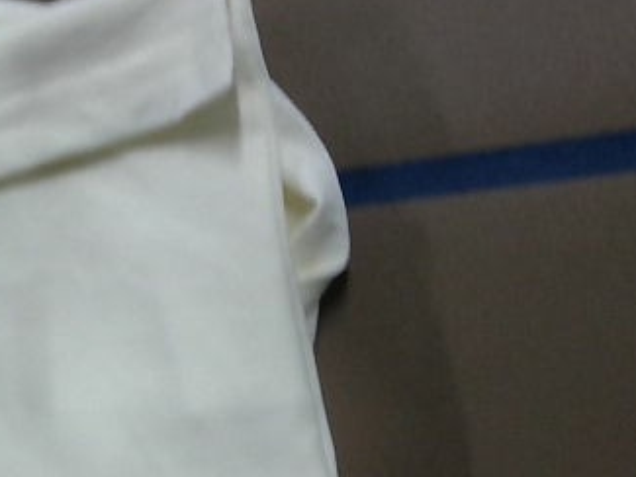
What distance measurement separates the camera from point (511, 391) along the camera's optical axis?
0.222 m

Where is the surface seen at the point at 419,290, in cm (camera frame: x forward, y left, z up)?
(22.5, -2.4, -1.2)

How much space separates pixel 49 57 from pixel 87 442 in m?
0.099

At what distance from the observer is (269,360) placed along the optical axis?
220 millimetres

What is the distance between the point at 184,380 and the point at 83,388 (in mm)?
28

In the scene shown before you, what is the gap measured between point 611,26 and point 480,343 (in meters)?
0.080

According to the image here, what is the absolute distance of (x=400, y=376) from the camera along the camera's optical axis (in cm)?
22.6

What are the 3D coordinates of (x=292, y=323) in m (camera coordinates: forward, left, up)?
(0.219, 0.006, -0.020)

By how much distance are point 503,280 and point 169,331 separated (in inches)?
3.20

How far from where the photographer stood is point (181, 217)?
0.226 metres

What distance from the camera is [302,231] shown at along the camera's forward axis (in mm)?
221

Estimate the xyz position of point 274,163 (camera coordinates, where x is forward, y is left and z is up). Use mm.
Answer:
(221, 10, 18)

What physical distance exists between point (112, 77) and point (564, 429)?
0.137 meters

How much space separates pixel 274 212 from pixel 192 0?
0.185 feet

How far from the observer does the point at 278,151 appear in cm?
22.1

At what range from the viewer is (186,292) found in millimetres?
225

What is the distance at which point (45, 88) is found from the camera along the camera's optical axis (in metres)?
0.228

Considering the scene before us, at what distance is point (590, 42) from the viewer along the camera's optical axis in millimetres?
218
